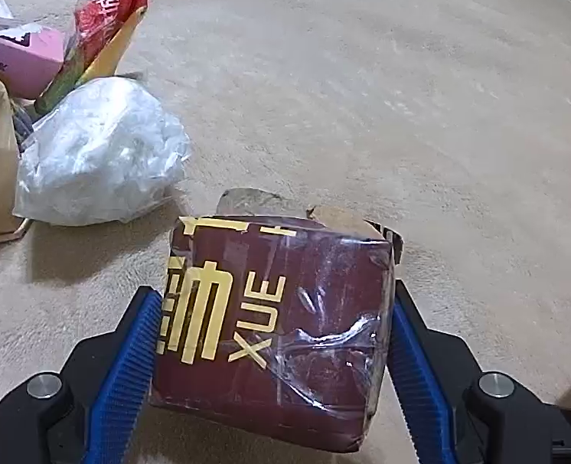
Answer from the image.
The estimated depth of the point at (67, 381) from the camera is 3.2 in.
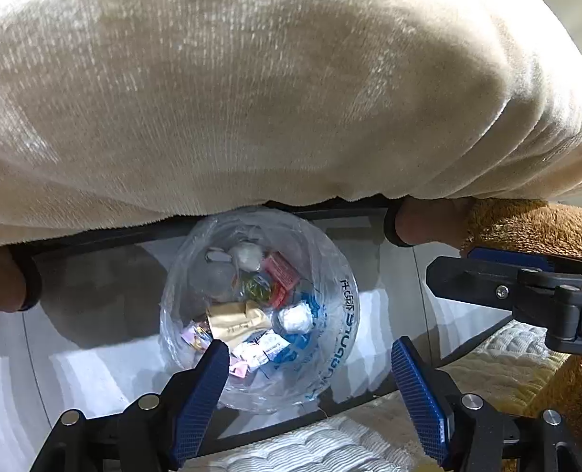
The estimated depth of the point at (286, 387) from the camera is 13.6 in.
